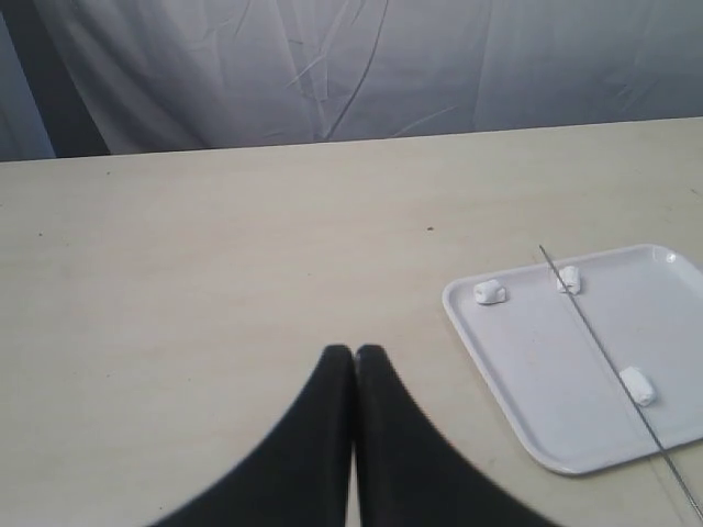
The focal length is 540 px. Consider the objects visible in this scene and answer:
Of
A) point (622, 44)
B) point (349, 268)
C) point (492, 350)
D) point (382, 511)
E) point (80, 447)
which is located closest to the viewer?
point (382, 511)

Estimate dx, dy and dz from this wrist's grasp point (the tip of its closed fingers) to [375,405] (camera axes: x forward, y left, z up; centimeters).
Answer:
(-3.1, -0.2, 0.5)

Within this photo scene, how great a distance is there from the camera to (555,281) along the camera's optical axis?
1.739ft

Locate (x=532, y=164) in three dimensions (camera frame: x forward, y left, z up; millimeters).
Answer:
(712, -239, 99)

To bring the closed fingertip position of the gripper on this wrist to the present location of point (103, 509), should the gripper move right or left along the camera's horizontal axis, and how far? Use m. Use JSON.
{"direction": "left", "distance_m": 0.162}

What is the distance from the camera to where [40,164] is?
0.68m

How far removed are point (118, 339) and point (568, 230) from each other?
1.543 ft

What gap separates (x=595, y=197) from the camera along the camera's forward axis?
2.144ft

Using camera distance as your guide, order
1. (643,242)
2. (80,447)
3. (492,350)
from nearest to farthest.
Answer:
1. (80,447)
2. (492,350)
3. (643,242)

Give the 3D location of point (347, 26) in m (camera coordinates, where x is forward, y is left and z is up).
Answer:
(0.778, 0.003, 0.304)

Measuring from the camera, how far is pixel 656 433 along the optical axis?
0.41 metres

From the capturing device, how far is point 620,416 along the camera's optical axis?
41.6 cm

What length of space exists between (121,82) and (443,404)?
74.3 cm

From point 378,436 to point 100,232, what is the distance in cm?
56.8

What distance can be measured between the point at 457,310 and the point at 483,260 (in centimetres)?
8.2

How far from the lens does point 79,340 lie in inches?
18.32

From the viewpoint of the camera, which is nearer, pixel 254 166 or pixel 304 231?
pixel 304 231

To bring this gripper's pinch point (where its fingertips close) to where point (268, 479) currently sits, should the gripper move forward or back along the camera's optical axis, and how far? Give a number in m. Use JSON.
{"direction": "back", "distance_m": 0.052}

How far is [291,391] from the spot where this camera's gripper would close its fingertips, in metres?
0.33

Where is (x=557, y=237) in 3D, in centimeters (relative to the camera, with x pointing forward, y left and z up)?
(59.0, -22.5, 0.2)

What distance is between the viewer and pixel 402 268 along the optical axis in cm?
54.4

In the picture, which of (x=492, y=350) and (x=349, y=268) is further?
(x=349, y=268)

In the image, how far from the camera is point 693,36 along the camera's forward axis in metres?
0.85

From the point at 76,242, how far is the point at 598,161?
0.64 meters

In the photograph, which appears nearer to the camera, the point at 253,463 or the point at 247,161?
the point at 253,463

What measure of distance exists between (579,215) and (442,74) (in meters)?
0.34

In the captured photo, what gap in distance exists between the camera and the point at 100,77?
0.88m
